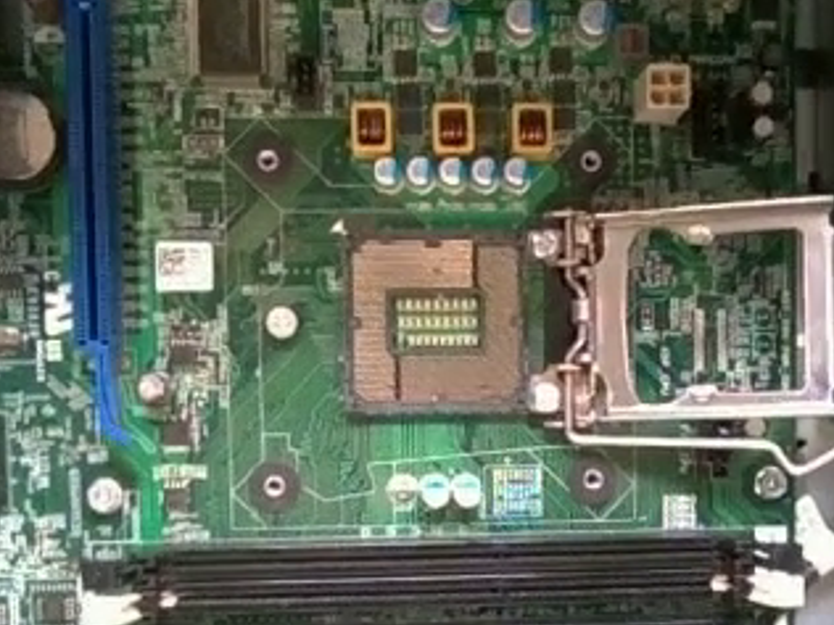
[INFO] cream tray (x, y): No cream tray in this image
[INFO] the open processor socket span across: 39 mm
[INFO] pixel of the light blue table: Not in frame
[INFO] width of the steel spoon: No steel spoon in view
